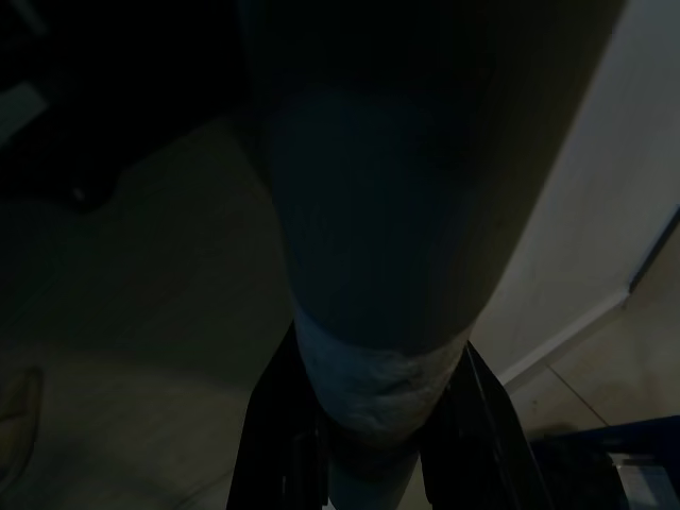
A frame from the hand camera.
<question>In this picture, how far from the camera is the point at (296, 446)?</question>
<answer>Roughly 2.4 inches.</answer>
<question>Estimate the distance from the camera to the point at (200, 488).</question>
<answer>The camera is 31.0 inches from the point at (200, 488).</answer>
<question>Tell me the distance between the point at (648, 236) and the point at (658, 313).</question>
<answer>Close to 10.0 inches.</answer>
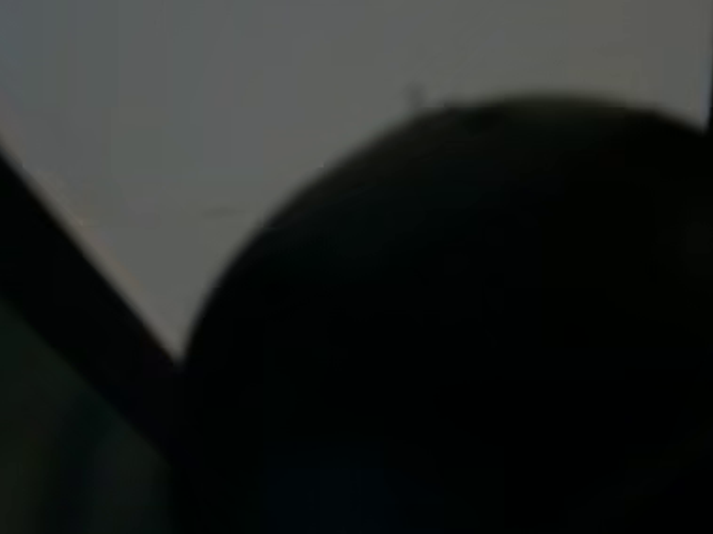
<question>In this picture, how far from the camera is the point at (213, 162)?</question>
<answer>Roughly 12.3 inches.</answer>
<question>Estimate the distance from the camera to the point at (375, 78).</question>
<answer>The camera is 13.0 inches from the point at (375, 78).</answer>
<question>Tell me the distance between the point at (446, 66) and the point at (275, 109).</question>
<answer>Close to 3.3 inches.</answer>
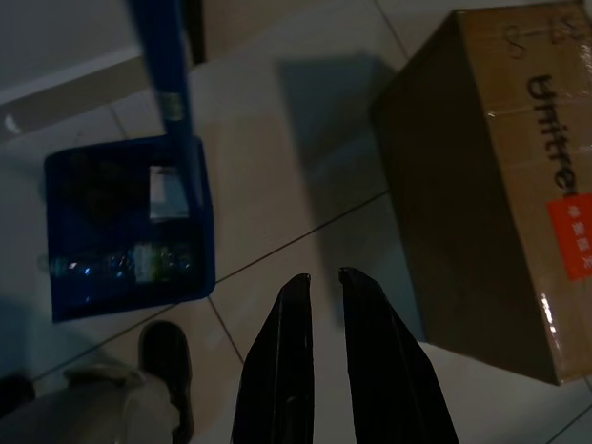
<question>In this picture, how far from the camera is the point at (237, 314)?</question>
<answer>Roughly 26.0 inches.</answer>
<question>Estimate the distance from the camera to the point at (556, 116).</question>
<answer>The camera is 18.4 inches from the point at (556, 116).</answer>
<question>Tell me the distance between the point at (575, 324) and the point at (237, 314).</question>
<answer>Close to 18.7 inches.</answer>
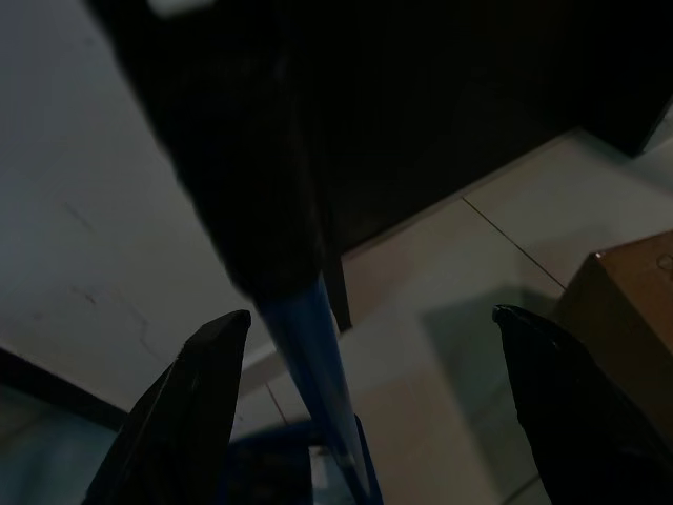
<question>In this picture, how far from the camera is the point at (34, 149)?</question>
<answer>Roughly 12.4 inches.</answer>
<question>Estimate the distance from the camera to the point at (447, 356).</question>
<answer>The camera is 30.6 inches from the point at (447, 356).</answer>
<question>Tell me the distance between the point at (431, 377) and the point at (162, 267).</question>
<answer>Close to 20.2 inches.</answer>
